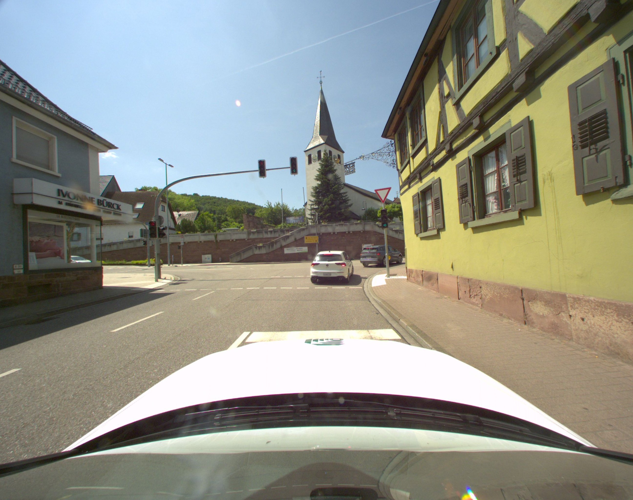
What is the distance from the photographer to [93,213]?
9468 millimetres

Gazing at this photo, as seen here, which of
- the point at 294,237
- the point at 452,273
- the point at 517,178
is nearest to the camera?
the point at 517,178

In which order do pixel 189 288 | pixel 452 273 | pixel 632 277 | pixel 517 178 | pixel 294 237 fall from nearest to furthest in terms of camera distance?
pixel 632 277 < pixel 517 178 < pixel 452 273 < pixel 189 288 < pixel 294 237

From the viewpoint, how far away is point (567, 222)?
315 cm

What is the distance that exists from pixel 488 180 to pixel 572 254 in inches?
91.5

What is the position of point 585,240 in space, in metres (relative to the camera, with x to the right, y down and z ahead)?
(3.32, -0.10, 2.97)

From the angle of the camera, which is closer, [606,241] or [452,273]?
[606,241]

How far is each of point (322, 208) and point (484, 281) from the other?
3642cm

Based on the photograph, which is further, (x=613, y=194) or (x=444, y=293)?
(x=444, y=293)

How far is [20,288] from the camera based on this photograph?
745cm

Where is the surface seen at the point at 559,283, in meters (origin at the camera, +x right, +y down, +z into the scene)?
(3.35, 0.49, 3.32)

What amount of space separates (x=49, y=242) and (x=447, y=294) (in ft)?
45.4

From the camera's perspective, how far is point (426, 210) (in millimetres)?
7907

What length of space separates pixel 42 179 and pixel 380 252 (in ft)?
55.7

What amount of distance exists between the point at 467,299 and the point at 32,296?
42.8 ft

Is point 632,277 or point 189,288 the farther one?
point 189,288

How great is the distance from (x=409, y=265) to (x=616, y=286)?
6524 millimetres

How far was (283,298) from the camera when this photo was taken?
24.5ft

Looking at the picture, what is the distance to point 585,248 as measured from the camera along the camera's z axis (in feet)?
9.73

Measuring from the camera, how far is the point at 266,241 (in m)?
38.1

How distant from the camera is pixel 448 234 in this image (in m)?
6.26

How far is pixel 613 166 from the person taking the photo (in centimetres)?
258

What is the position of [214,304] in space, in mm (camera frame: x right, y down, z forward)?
(-3127, 1612, 6978)
